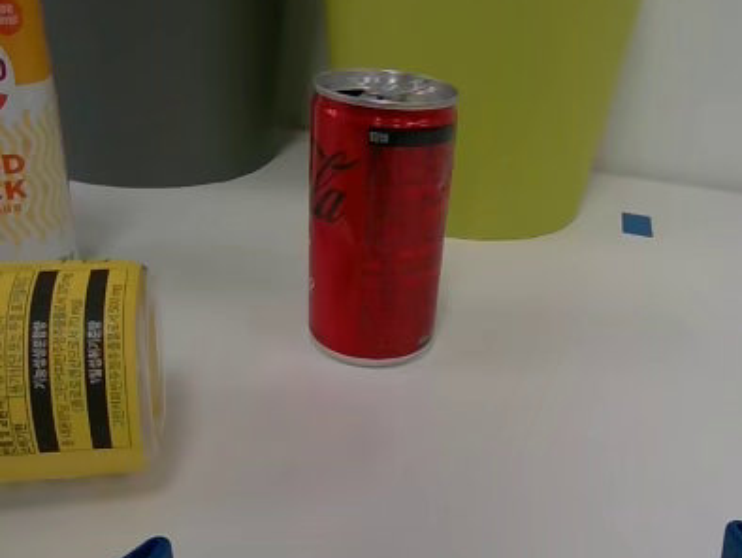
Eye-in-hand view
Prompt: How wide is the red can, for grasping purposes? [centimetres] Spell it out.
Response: Five centimetres

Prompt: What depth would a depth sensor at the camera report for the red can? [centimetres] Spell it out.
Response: Twenty-five centimetres

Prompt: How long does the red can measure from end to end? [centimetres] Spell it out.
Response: Eleven centimetres

